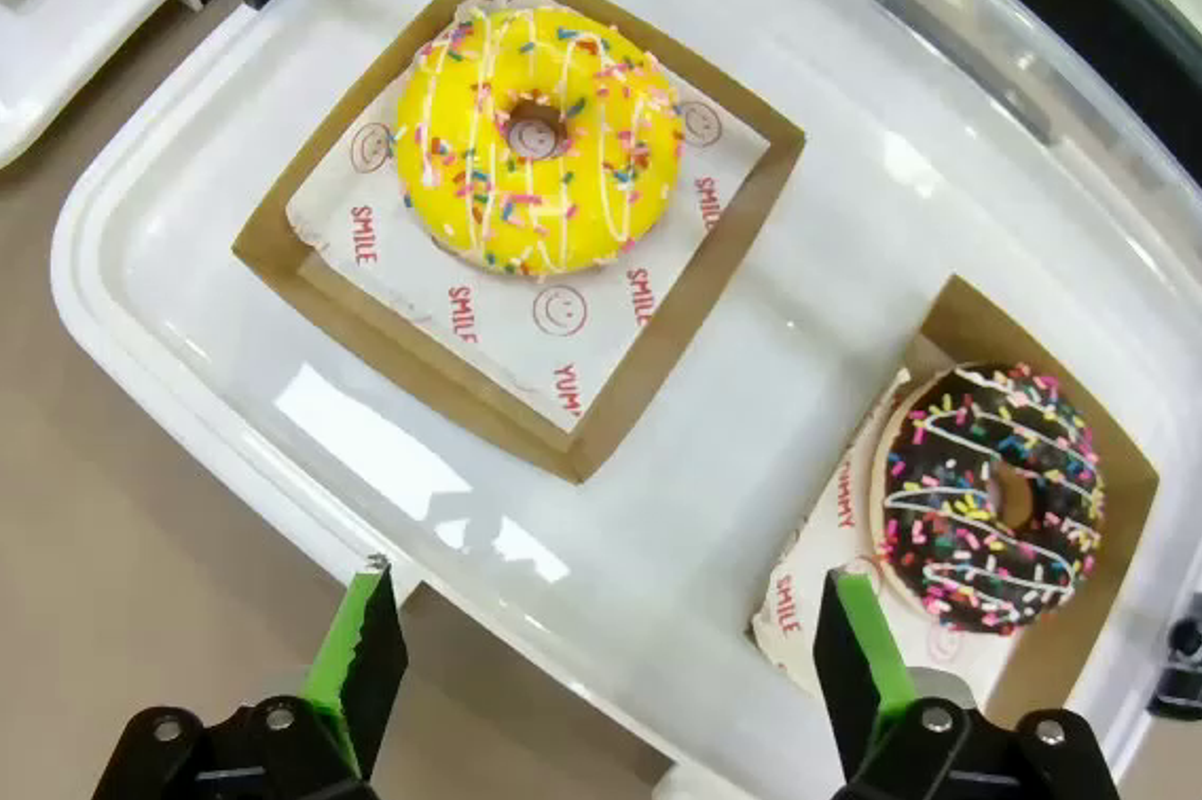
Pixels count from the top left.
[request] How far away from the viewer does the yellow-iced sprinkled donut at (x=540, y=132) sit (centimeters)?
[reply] About 24.7 centimetres from the camera.
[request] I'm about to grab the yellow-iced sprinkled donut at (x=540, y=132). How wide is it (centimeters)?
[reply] Probably around 8.9 centimetres.
